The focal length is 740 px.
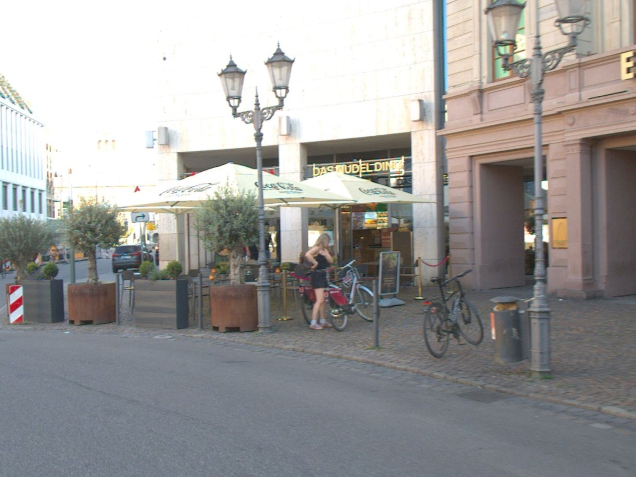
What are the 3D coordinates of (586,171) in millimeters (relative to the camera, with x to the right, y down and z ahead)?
(5873, -1397, 16392)

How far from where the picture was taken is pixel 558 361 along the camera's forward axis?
927 cm

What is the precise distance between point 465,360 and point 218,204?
515 cm

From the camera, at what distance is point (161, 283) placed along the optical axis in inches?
528

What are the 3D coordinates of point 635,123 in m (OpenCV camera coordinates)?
(6.37, -2.20, 15.04)

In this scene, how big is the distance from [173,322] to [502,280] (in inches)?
381

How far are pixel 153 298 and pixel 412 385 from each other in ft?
21.8

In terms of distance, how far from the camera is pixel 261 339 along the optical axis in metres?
11.5

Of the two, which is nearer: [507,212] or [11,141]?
[507,212]

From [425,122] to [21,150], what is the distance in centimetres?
5404

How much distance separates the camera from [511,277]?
773 inches

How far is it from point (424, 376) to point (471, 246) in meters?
10.8

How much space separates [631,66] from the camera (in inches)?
590

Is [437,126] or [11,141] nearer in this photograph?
[437,126]

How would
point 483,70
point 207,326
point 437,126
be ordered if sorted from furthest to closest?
point 437,126 → point 483,70 → point 207,326

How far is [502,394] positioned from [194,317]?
7993 millimetres

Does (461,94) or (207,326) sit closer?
(207,326)

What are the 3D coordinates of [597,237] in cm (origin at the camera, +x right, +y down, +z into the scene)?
(598, -2, 1598)

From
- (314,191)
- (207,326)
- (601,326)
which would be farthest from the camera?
(314,191)

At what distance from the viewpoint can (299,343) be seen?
36.0ft

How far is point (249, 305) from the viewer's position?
12.5 meters

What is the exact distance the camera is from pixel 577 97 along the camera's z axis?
637 inches

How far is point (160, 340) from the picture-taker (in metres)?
11.3
